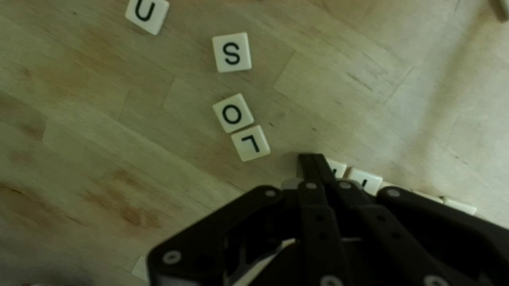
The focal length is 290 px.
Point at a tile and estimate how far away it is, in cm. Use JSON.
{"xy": [232, 53], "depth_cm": 15.4}
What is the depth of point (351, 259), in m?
0.087
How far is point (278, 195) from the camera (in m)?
0.119
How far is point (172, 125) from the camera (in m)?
0.180
